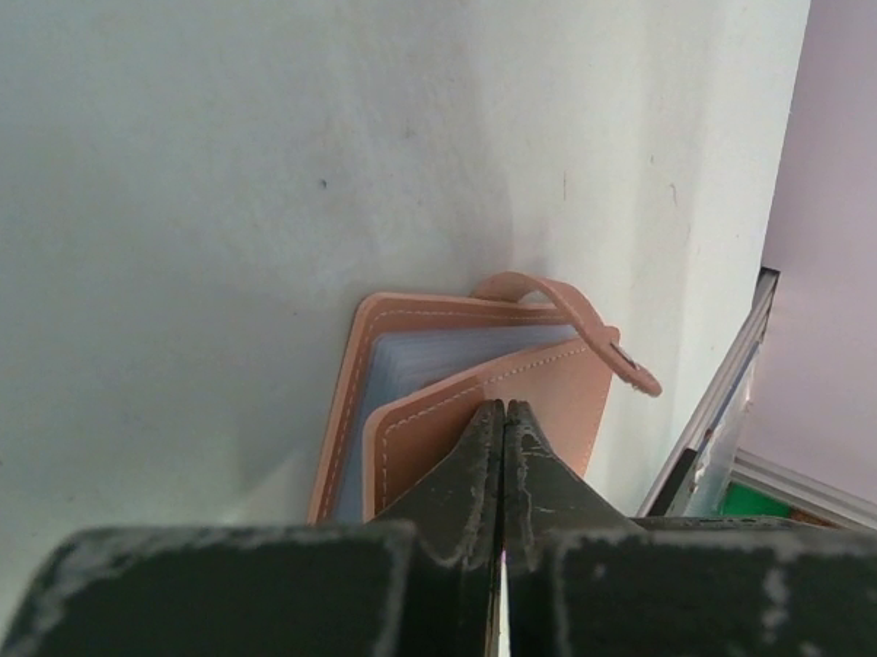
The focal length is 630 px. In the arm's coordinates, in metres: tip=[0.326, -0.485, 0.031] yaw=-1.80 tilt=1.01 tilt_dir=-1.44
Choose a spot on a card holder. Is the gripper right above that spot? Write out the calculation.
Card holder: at (443, 354)
Spot straight below the gripper: (427, 378)
Offset right in the image ≈ -0.004 m
Offset up in the image ≈ 0.012 m
Image right, in the arm's axes = (cos(yaw), sin(yaw)) = (cos(-1.80), sin(-1.80)) = (-0.227, -0.974)
Image up, in the arm's axes = (-sin(yaw), cos(yaw)) = (0.974, -0.227)
Move = offset right * image right + offset up * image up = -0.004 * (-0.227, -0.974) + 0.012 * (0.974, -0.227) = (0.013, 0.001) m
New position = tip + move = (0.326, -0.485) + (0.013, 0.001) = (0.339, -0.484) m
Distance to move = sqrt(0.013^2 + 0.001^2) = 0.013 m
Lined up (within 0.02 m)? 0.013 < 0.02, so yes
